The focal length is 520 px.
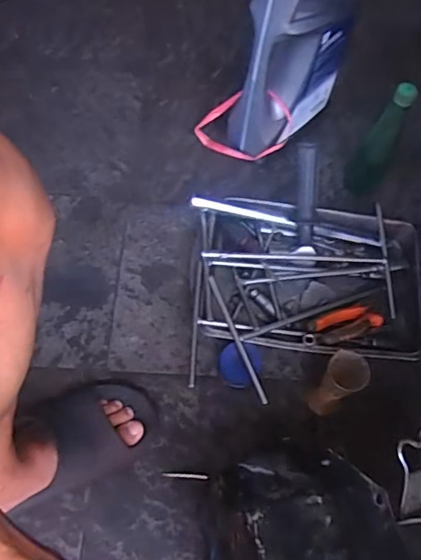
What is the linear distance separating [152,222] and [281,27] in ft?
1.135

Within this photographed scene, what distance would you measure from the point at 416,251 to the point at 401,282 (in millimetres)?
57

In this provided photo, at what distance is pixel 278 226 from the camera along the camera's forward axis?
0.839 meters

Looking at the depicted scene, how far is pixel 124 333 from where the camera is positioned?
77.4 centimetres

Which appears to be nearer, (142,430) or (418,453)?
(418,453)

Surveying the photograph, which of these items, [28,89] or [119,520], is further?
[28,89]

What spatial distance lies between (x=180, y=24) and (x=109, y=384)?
2.619 ft

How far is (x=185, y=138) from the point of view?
0.964 m

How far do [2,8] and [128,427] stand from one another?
0.879 m

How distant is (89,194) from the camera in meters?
0.892

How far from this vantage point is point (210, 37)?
107.3 centimetres

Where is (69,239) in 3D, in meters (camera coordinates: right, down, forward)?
(-0.218, -0.061, 0.842)

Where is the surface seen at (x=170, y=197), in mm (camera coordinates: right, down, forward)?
(-64, -137, 897)

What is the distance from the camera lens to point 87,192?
0.891m

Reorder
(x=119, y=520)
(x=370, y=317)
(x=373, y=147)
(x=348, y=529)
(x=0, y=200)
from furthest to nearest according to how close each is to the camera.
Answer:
(x=373, y=147)
(x=370, y=317)
(x=119, y=520)
(x=348, y=529)
(x=0, y=200)

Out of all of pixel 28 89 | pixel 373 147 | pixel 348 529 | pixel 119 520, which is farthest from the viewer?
pixel 28 89

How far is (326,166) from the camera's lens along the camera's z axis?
3.129ft

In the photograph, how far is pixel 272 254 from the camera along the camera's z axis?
80.2 cm

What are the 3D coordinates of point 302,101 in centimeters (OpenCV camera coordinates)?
(15.4, -28.9, 86.1)

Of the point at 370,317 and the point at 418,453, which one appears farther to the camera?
the point at 370,317

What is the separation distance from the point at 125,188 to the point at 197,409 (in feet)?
1.311

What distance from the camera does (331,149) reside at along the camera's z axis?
969 millimetres

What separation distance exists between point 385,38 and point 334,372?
85.3cm
